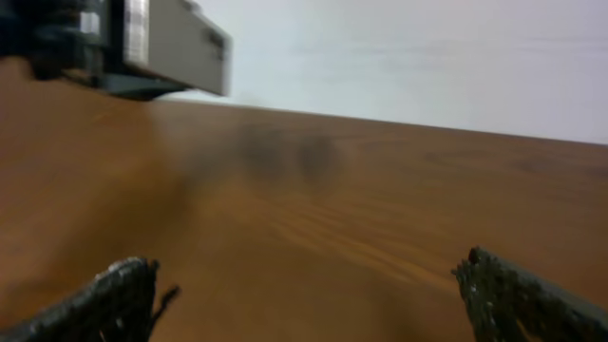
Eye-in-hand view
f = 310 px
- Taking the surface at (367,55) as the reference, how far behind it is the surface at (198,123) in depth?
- 0.133 metres
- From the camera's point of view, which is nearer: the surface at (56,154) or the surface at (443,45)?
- the surface at (443,45)
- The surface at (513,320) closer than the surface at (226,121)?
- yes
